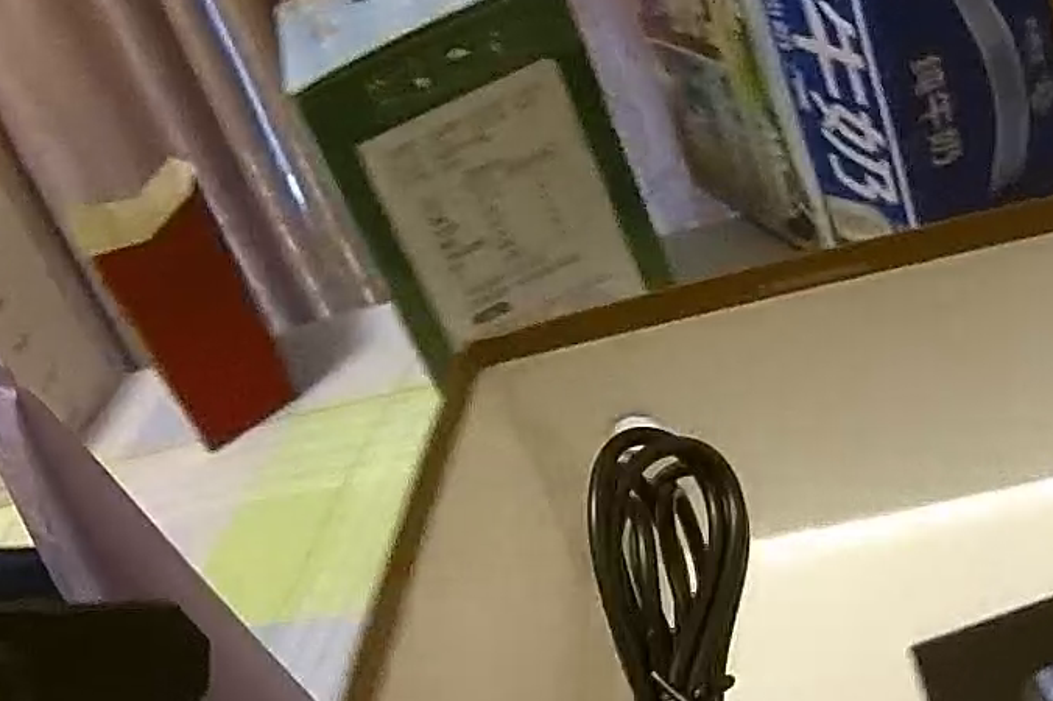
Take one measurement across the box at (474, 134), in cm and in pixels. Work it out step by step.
Real span: about 12.0 cm
Edge pixels: (339, 186), (598, 87)
Span in pixels = sqrt((598 - 339)^2 + (186 - 87)^2) = 277 px
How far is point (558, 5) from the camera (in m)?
0.46
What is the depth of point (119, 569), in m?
0.15
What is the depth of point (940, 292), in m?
0.37
